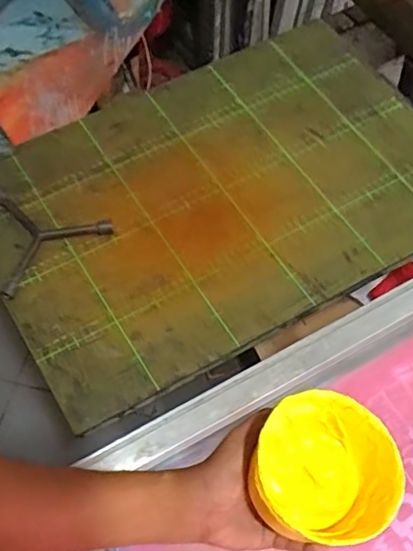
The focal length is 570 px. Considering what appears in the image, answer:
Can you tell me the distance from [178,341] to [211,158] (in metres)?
0.270

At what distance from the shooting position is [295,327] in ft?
2.143

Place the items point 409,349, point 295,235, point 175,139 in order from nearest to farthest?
point 409,349 < point 295,235 < point 175,139

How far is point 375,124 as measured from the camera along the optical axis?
84.0 centimetres

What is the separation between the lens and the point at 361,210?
29.50 inches

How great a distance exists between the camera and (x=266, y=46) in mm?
904

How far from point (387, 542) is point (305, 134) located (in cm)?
53.2

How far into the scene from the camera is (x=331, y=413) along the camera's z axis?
44.4 cm

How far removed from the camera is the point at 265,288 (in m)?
0.681

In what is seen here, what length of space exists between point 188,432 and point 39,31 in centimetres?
124.6

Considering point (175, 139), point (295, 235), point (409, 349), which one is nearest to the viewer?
point (409, 349)

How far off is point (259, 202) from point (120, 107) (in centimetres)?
27.4

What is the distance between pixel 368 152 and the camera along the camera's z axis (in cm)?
80.7

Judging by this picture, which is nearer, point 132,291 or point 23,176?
point 132,291

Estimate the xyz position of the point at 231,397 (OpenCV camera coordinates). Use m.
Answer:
(0.026, 0.125, 0.572)

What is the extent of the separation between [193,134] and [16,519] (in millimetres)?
568

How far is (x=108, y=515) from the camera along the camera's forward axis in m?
0.398

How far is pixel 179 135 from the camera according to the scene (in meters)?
0.809

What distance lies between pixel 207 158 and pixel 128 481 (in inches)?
19.15

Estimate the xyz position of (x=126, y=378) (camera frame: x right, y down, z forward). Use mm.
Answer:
(-86, 113, 607)

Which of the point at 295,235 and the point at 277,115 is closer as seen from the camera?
the point at 295,235

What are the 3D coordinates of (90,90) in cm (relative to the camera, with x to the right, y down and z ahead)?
(-30.4, -45.7, 160.4)
